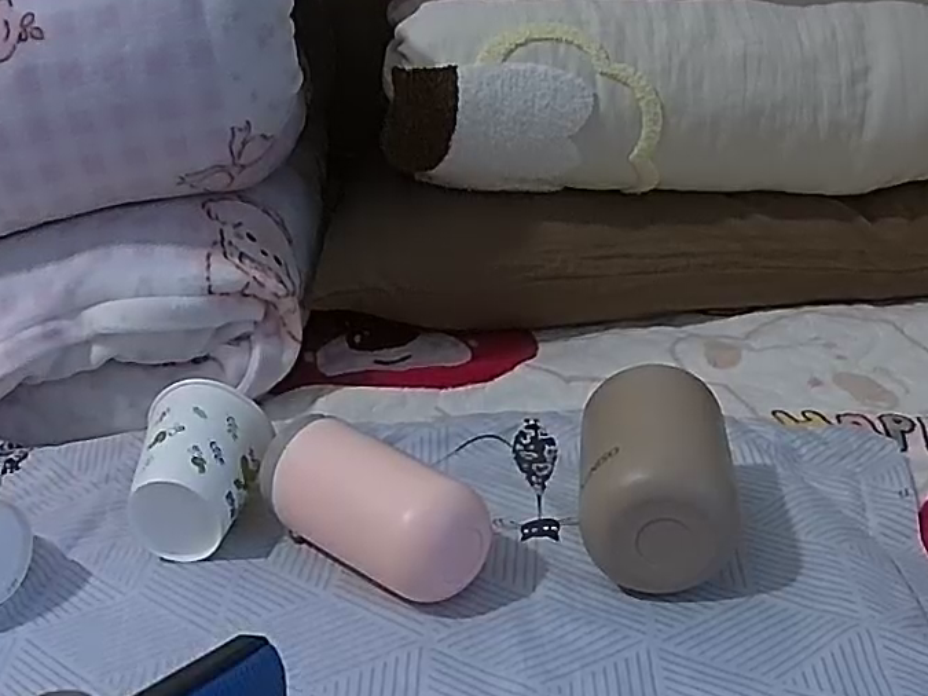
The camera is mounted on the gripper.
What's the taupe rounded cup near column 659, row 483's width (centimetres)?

My estimate is 7.2 centimetres.

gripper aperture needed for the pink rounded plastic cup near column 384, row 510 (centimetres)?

It measures about 6.1 centimetres.

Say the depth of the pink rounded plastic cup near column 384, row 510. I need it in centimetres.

Roughly 45.9 centimetres from the viewpoint.

